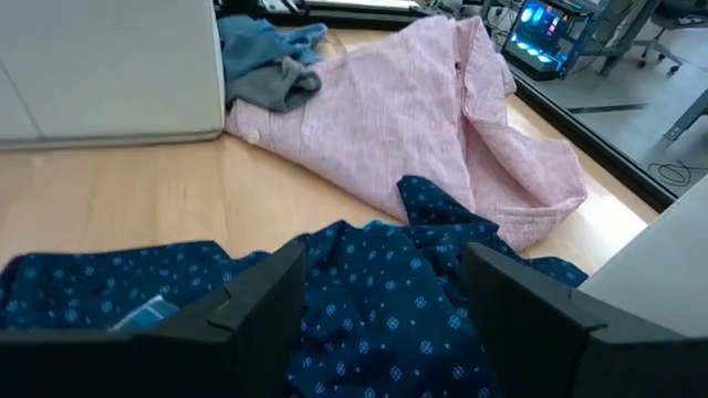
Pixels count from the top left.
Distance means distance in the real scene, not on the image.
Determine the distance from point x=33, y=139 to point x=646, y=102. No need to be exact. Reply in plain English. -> Roughly 400 cm in a straight line.
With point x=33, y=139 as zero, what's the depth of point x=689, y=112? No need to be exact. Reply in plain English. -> By about 225 cm.
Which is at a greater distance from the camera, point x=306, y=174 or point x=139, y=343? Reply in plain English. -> Point x=306, y=174 is farther.
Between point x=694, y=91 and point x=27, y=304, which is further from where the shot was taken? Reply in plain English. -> That would be point x=694, y=91.
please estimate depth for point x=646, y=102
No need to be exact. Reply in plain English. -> I'd estimate 303 cm.
